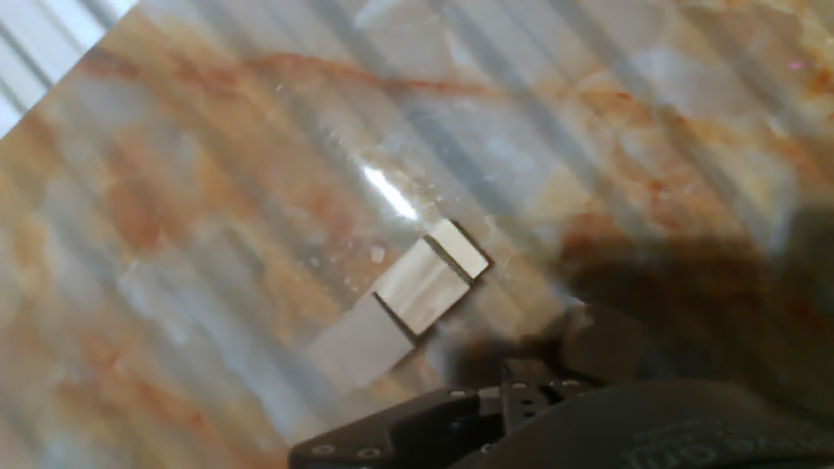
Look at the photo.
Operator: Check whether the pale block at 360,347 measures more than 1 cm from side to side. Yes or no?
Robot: yes
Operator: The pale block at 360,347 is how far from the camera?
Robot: 24.3 cm
